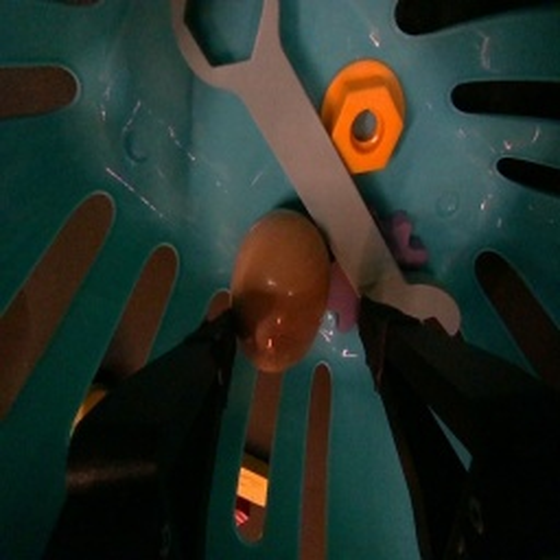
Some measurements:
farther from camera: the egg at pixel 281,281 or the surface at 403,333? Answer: That's the egg at pixel 281,281.
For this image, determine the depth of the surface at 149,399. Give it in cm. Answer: Close to 8.2 centimeters.
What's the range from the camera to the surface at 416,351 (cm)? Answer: Close to 9.7 centimeters.
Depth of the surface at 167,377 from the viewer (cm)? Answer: Roughly 9.1 centimeters.
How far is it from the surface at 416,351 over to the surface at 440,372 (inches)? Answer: Roughly 0.5 inches in a straight line.
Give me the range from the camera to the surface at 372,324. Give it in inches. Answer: About 5.1 inches from the camera.
